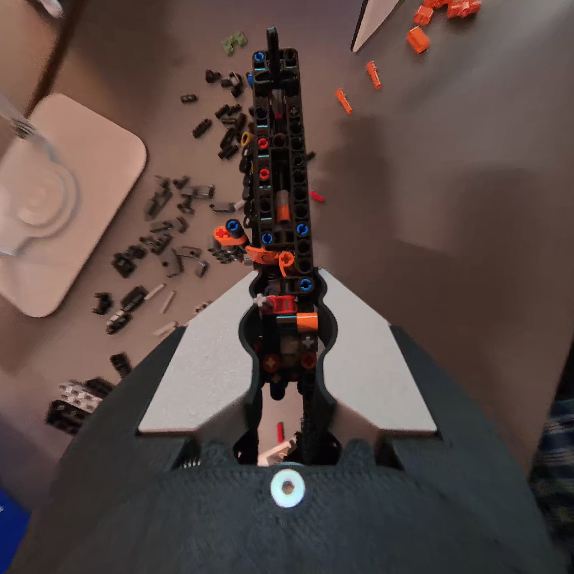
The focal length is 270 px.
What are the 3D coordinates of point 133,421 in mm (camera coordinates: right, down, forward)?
(-36, 32, 63)

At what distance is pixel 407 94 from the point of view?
0.859ft

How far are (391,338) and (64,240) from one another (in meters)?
0.36

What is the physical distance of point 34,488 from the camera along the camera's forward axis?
0.886 ft

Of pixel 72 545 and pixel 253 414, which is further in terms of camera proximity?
pixel 253 414

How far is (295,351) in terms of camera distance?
114 millimetres

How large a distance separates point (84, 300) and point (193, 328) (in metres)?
0.27

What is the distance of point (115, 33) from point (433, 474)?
492 millimetres

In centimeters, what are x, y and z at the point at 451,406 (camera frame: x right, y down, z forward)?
(4.1, 3.0, 6.6)

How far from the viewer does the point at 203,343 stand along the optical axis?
0.281ft

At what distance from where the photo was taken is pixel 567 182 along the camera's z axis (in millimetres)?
225

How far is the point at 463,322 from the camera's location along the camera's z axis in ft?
0.73

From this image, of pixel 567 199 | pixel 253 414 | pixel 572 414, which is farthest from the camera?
pixel 567 199

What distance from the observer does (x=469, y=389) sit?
21.4 cm

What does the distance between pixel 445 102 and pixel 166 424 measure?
325mm

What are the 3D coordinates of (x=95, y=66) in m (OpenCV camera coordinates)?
(-0.224, -0.256, 0.333)

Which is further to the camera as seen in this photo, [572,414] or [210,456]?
[572,414]

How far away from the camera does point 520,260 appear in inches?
8.76

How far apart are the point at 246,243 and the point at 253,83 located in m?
0.08

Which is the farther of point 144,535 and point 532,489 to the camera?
point 532,489

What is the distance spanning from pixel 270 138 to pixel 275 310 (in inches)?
3.23

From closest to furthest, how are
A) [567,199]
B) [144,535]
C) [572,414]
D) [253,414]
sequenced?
[144,535] < [253,414] < [572,414] < [567,199]

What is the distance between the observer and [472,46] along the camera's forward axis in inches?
10.14
